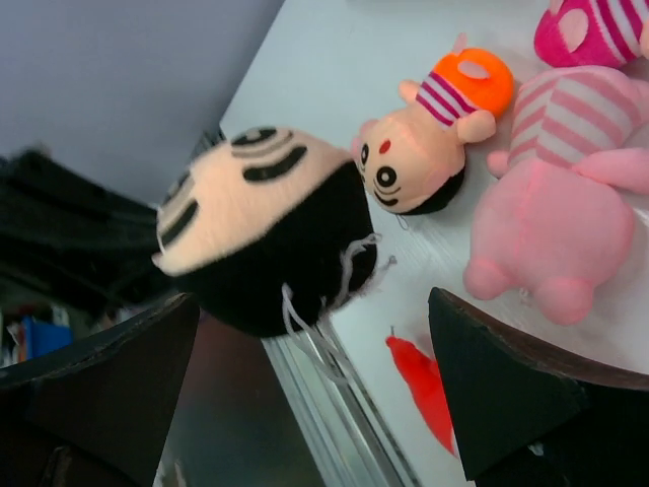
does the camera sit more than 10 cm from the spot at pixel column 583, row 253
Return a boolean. true
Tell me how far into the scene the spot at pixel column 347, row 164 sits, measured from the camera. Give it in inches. Somewhere near 6.9 in.
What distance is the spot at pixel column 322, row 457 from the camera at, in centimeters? 50.7 cm, roughly.
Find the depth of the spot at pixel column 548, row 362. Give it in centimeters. Depth: 7.8 cm.
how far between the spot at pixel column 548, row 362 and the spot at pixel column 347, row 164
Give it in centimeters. That's roughly 12.0 cm.
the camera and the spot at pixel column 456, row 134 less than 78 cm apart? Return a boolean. true
